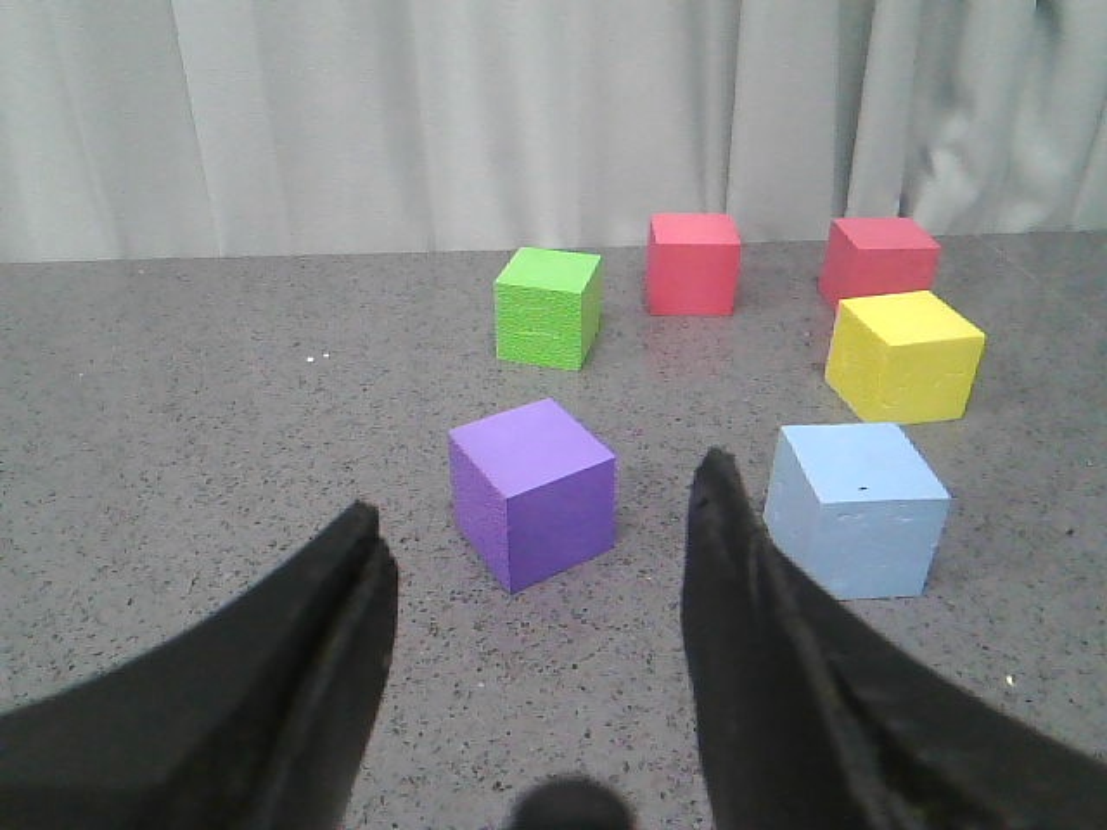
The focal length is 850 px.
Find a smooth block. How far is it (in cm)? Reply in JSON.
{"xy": [905, 355], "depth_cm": 49.4}
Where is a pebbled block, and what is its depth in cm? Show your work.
Position in the image: (694, 255)
Edges: (692, 215), (692, 313)
Apparent span = 313 − 215 = 98 px
Real span ≈ 7.5 cm
Depth = focal length × real span / apparent span = 850 × 7.5 / 98 = 65.1 cm
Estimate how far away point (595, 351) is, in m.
0.599
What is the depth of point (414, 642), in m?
0.379
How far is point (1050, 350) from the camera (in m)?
0.604
